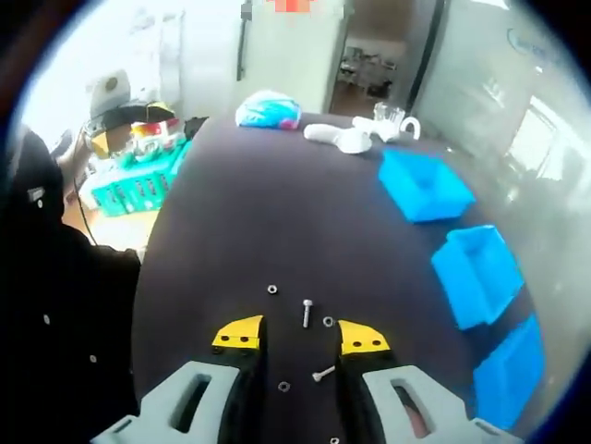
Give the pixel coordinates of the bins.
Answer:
(480, 273)

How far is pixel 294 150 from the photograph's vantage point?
13.22 inches

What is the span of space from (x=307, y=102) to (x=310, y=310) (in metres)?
1.599

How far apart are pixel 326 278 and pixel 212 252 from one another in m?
0.119

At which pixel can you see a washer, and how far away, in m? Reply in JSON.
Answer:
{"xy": [328, 322], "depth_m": 0.160}

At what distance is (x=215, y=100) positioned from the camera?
122.5cm

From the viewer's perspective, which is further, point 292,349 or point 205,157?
point 205,157

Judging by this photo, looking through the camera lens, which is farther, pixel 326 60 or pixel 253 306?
pixel 326 60

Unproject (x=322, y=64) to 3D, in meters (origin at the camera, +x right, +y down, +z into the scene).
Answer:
(0.126, -1.228, 1.081)

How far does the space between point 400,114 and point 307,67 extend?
113.7 cm

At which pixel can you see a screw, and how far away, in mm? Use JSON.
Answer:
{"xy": [307, 313], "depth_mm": 159}

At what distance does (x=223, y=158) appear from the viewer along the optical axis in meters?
0.294

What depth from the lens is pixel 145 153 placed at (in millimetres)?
892

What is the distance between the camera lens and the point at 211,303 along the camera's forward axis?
6.05 inches

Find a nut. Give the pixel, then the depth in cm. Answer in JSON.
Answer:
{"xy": [272, 289], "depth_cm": 17.2}

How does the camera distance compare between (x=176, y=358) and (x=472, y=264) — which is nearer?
(x=176, y=358)

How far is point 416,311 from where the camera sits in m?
0.173

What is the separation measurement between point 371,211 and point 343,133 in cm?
18.8

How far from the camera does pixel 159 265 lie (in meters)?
0.165

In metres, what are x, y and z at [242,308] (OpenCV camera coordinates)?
(-0.056, 0.071, 0.157)

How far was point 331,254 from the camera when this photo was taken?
8.13 inches
